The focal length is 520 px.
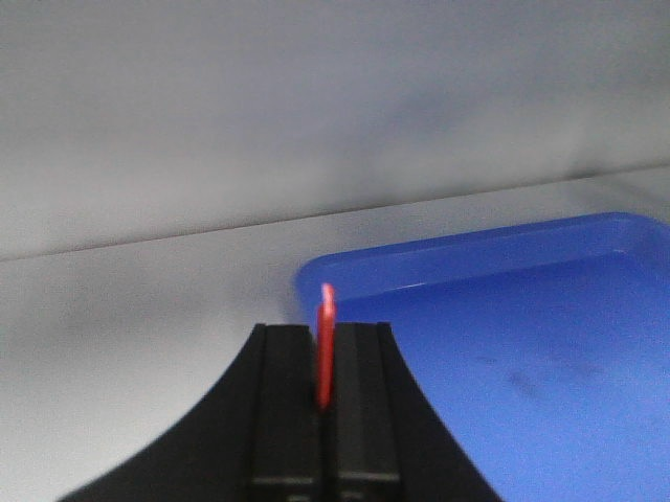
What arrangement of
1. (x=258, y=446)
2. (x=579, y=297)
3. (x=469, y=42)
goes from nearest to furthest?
(x=258, y=446) → (x=579, y=297) → (x=469, y=42)

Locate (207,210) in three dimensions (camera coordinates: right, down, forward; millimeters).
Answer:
(-111, -19, 497)

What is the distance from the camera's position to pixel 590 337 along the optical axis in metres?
0.36

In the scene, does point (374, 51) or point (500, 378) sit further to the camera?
point (374, 51)

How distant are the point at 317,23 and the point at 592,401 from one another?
35.3cm

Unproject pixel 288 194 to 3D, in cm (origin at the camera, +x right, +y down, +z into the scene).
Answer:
(-3.5, -3.6, 51.4)

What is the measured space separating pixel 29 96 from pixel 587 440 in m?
0.45

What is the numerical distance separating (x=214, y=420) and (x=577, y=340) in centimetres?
33.7

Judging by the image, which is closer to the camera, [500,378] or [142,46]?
[500,378]

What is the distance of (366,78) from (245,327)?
25.8cm

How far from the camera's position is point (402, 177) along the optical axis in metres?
0.55

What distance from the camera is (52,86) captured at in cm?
40.8

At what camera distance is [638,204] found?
543 mm

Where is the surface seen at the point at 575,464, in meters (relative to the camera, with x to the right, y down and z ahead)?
(0.131, 0.122, 0.270)

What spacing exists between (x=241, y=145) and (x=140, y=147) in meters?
0.09

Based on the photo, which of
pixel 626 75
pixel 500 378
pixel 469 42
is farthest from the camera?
pixel 626 75

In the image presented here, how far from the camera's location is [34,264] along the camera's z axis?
17.62 inches

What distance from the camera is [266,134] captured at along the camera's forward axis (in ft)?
1.57

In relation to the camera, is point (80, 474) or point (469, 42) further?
point (469, 42)

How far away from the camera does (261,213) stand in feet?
1.69

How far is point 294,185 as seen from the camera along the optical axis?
512mm

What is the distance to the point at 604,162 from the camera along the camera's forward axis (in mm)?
618

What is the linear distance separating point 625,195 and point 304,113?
0.36m
